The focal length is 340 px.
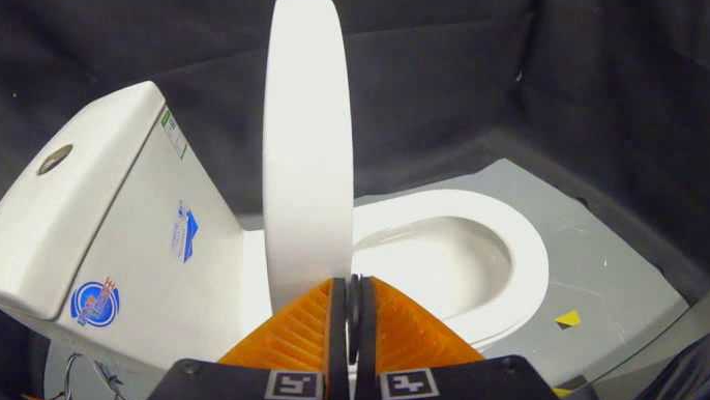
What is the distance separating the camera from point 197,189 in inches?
16.39

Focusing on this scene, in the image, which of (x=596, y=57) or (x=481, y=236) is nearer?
(x=481, y=236)

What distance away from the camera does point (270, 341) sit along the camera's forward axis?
99mm

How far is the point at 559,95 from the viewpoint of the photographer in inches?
37.63

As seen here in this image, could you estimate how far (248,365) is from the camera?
8.6cm

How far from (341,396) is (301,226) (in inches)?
2.88

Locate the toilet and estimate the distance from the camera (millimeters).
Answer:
(115, 225), 221 millimeters

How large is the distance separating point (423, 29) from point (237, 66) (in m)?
0.50

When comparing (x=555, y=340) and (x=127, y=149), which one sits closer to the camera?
(x=127, y=149)

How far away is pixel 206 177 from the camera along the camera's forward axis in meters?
0.46

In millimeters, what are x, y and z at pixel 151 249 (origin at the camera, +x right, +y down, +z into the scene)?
(-183, 59, 269)

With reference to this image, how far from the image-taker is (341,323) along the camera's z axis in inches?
4.29

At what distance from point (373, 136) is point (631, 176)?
35.80 inches

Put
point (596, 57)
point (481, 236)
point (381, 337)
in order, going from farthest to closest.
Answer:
1. point (596, 57)
2. point (481, 236)
3. point (381, 337)

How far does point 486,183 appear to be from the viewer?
113.6 cm

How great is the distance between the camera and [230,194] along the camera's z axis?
3.292 feet

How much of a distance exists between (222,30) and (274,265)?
733 mm

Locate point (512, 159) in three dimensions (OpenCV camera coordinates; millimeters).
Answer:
(612, -162, 1208)
